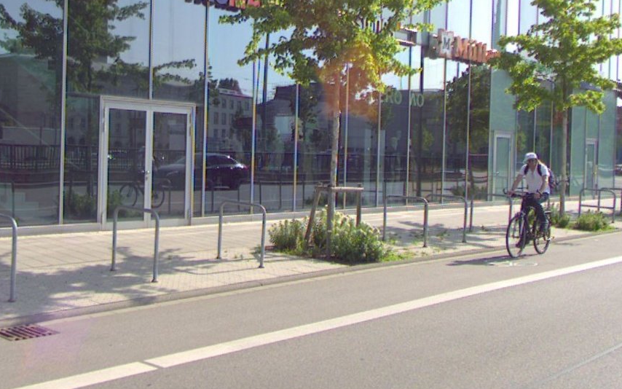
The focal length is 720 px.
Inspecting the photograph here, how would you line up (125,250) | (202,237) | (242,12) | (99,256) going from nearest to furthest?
1. (99,256)
2. (125,250)
3. (242,12)
4. (202,237)

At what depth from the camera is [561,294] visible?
30.6 feet

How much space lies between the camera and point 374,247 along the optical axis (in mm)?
11865

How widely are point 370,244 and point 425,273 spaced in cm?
145

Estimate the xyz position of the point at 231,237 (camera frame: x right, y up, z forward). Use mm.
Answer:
(-1409, -733, 12784)

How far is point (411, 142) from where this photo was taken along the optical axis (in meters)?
21.2

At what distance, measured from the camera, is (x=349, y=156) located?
18764 millimetres

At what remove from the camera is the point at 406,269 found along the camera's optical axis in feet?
36.1

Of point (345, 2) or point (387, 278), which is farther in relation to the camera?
point (345, 2)

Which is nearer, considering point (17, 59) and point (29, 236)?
point (29, 236)

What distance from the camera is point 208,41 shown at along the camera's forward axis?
581 inches

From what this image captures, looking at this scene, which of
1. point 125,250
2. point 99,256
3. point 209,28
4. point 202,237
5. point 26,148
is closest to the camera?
point 99,256

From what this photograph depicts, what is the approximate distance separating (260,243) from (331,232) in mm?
1153

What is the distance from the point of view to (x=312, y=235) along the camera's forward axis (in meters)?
12.9

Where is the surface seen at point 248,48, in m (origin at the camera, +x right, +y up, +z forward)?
(-1.13, 2.54, 13.06)

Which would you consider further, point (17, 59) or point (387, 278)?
point (17, 59)

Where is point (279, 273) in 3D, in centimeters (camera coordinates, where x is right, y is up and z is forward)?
(-44, -101, 982)

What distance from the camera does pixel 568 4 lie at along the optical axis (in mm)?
19180

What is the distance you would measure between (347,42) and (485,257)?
407 centimetres

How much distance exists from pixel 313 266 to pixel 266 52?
345cm

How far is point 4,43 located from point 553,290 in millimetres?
12418

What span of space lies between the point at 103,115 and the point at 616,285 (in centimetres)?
825

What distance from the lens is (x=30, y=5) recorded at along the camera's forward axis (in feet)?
52.2
